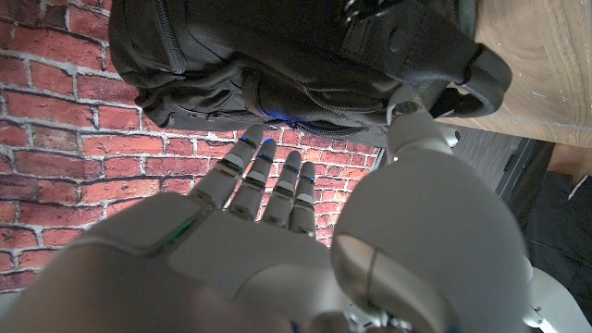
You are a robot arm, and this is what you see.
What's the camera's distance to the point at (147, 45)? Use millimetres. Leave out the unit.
200
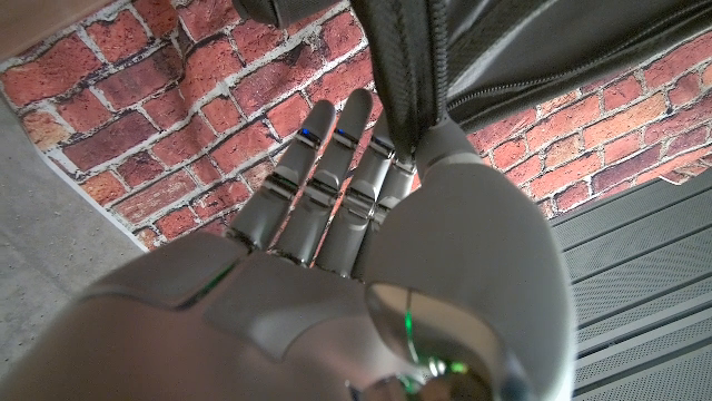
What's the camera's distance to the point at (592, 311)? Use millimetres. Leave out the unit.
1166
